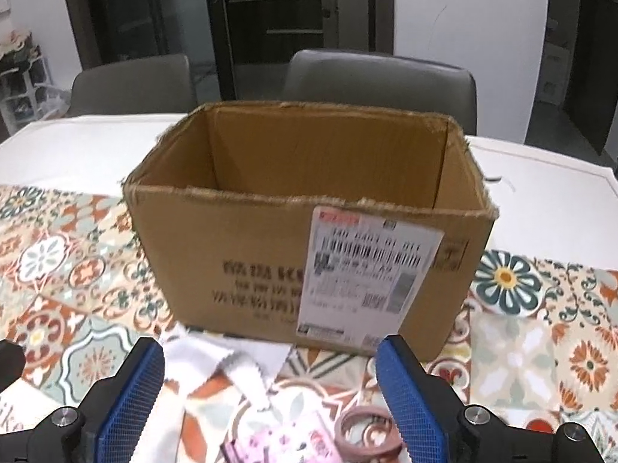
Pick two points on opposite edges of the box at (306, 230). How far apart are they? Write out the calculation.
Actual size ≈ 20.5 cm
Opposite edges: (295, 342), (320, 104)
Size in the image = √((320 − 295)² + (342 − 104)²) = 239 px
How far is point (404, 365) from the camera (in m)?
0.101
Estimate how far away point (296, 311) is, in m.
0.267
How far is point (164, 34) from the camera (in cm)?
157.3
